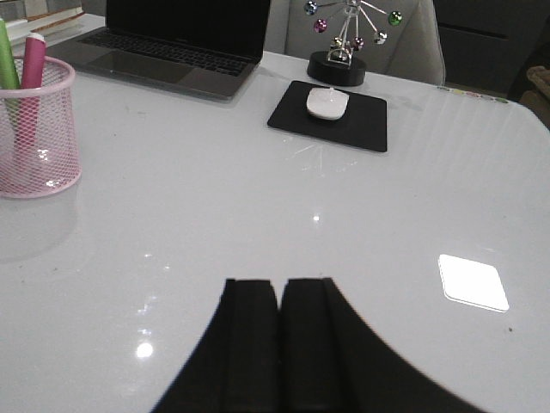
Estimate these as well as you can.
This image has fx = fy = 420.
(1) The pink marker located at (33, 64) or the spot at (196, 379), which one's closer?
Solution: spot at (196, 379)
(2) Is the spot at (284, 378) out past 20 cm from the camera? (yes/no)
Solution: No
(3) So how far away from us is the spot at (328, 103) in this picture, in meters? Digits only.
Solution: 0.611
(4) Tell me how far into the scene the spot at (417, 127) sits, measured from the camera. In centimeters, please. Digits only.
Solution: 64.9
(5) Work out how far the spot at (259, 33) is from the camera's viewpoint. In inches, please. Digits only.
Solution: 30.0
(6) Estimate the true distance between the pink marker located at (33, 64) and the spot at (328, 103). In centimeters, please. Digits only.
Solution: 38.0
